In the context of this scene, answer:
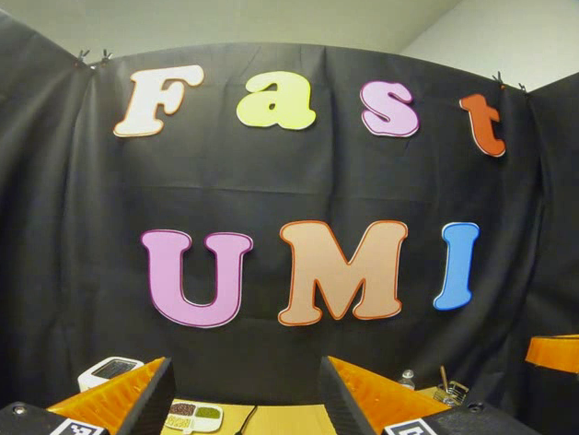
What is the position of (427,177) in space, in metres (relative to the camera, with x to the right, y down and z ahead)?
(0.391, -0.128, 0.760)

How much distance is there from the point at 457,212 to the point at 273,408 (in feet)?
2.704

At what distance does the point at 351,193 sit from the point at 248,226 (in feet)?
0.928

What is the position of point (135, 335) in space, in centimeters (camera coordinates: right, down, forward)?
(-42.3, 38.0, 68.3)

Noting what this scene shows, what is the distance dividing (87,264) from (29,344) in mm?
341

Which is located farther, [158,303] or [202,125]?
[202,125]

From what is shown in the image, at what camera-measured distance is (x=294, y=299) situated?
0.708m

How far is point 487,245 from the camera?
2.434 feet

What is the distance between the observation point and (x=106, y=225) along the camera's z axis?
71.8cm

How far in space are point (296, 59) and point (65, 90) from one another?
32.41 inches

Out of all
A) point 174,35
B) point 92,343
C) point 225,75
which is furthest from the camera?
point 174,35

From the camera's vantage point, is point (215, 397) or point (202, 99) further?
point (202, 99)

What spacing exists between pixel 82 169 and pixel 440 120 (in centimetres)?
112.2

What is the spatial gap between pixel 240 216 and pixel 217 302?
26.0 centimetres

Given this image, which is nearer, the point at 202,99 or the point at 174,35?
the point at 202,99

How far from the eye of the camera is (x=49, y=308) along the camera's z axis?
59.8 centimetres

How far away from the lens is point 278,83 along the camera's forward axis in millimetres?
809

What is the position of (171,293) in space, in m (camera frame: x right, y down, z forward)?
(-0.304, 0.226, 0.699)

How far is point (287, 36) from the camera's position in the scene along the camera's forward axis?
1785 millimetres

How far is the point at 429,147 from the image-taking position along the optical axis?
77.1cm

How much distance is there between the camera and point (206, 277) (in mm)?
714

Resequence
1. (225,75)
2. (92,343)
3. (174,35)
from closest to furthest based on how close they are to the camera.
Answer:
(92,343) < (225,75) < (174,35)

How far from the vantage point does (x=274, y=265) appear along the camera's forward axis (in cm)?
72.2
